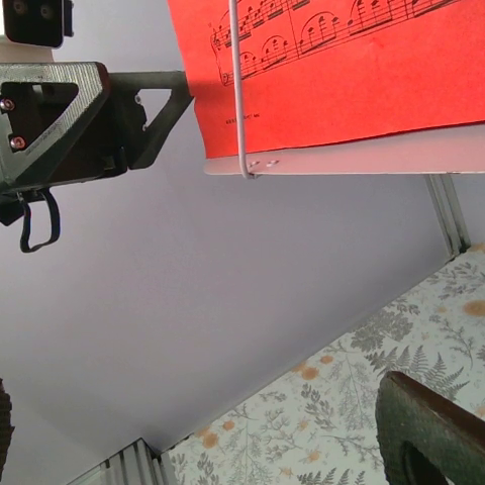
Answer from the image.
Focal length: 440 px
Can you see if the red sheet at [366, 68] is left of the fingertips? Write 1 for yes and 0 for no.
0
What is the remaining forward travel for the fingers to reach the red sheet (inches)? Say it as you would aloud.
Four inches.
